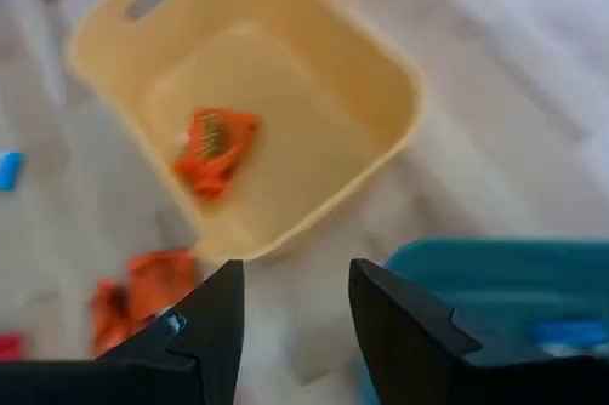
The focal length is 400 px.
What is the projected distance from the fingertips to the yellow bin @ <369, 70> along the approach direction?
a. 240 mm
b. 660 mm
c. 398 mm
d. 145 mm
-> d
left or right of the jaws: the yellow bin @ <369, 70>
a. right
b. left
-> a
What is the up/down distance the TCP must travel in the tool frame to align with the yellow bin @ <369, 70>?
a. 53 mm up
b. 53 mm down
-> a
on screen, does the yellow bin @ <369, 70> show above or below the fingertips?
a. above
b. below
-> a
